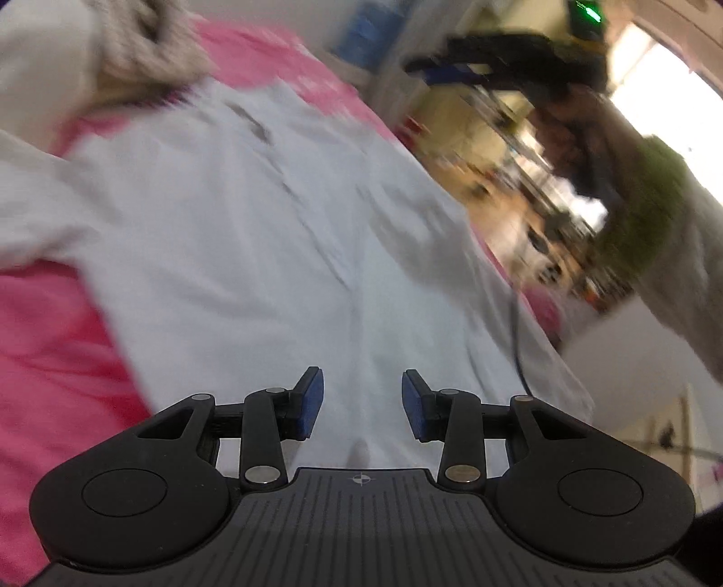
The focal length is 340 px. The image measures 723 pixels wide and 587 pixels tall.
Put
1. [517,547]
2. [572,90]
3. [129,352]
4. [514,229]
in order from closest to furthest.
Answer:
[517,547] → [129,352] → [572,90] → [514,229]

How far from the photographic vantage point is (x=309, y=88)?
0.49 m

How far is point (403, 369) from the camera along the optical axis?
9.75 inches

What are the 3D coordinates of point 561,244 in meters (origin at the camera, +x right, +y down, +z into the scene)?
(1.060, -0.281, 1.575)

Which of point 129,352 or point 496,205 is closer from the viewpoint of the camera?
point 129,352

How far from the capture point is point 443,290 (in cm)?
32.5

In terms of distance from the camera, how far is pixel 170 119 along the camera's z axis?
29.1 centimetres

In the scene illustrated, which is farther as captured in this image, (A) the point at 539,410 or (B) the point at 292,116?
(B) the point at 292,116

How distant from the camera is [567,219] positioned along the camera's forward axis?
147.1 cm

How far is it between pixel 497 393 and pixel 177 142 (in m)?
0.40

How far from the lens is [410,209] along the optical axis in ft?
1.24

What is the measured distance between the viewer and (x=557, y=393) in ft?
1.03

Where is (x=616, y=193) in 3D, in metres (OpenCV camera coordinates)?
(0.216, -0.089, 0.218)

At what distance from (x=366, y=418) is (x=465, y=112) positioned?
198.8 cm

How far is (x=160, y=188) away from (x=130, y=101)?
0.18m

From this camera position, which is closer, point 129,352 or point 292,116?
point 129,352

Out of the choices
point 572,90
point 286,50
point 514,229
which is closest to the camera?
point 572,90

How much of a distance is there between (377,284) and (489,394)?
0.14 metres

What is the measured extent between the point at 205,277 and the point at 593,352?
4.199 feet

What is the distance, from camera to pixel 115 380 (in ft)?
0.44

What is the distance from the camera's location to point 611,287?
54.72 inches

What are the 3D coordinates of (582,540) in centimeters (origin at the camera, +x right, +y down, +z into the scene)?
(3.7, 4.1, 3.6)

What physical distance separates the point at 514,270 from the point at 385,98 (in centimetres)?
110.5
